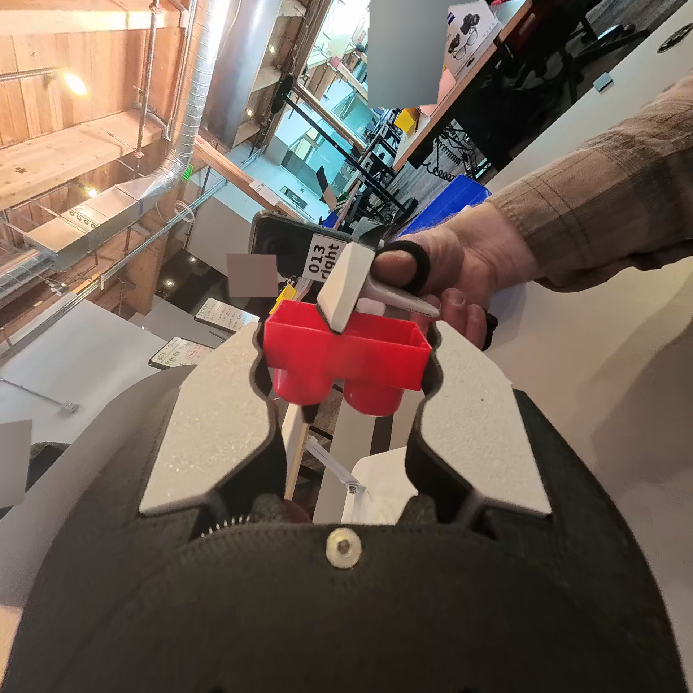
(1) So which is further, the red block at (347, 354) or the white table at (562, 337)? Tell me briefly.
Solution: The white table is further away.
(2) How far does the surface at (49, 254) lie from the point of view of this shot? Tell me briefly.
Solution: About 2.64 m from the camera.
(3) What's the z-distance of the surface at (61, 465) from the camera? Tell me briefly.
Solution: Close to 0.40 m.
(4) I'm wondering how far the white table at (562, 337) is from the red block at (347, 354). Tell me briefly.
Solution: Around 0.30 m.
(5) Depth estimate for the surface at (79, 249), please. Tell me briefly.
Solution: Approximately 2.88 m.
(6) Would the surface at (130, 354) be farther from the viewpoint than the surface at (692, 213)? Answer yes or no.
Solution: yes
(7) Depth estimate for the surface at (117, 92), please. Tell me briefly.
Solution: The camera is 3.29 m from the surface at (117, 92).
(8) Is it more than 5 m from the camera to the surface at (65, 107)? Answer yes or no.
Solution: no
